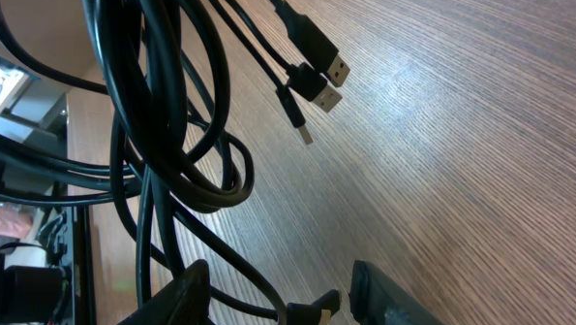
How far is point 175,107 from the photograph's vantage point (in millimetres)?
75

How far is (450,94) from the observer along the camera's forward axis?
0.780 feet

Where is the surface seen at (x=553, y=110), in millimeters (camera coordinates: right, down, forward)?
(168, -33, 198)

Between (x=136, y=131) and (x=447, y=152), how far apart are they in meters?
0.21

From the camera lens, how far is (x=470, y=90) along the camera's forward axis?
0.757 feet

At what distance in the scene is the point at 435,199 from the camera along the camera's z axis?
218mm

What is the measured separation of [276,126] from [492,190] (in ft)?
0.65

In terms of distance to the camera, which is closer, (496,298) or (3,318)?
(496,298)

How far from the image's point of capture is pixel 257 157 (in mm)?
325

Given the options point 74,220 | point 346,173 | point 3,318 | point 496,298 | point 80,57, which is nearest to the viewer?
point 496,298

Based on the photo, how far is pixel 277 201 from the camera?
0.29 m

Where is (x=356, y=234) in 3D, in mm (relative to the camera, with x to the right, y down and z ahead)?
(52, 54, 240)

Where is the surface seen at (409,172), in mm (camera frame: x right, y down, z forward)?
(91, 7, 234)

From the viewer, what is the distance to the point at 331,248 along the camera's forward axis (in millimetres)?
246

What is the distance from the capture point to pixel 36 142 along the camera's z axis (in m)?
2.25

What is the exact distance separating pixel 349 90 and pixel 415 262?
0.517 ft

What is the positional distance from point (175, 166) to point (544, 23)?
269mm

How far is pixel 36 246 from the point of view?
1.305 feet

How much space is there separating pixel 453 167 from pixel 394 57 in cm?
11.4

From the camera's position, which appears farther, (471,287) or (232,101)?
(232,101)

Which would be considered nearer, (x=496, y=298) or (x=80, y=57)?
(x=496, y=298)

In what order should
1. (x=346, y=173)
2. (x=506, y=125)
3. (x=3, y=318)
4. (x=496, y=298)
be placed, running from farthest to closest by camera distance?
(x=3, y=318) → (x=346, y=173) → (x=506, y=125) → (x=496, y=298)

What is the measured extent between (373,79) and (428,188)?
0.368 ft
